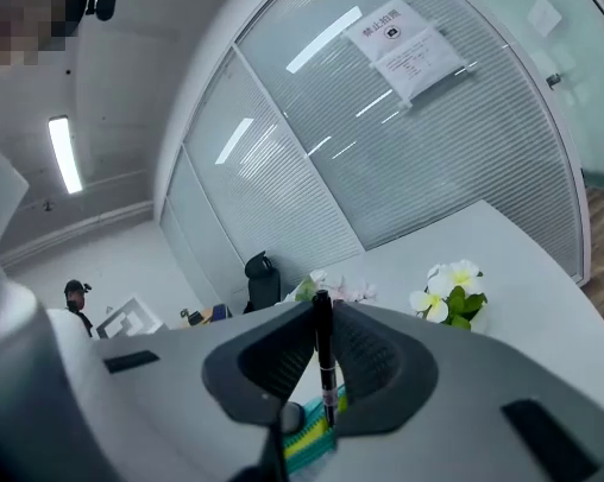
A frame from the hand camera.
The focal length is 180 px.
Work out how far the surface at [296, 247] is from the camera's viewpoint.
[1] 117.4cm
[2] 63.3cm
1

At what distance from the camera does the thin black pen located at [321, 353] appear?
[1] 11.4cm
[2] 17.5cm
1

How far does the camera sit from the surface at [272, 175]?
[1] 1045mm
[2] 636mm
1

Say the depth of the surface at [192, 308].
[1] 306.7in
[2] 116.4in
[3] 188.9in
2

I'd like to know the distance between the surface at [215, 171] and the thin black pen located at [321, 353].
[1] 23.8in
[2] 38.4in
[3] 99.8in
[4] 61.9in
4

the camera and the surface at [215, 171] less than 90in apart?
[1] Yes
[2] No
1

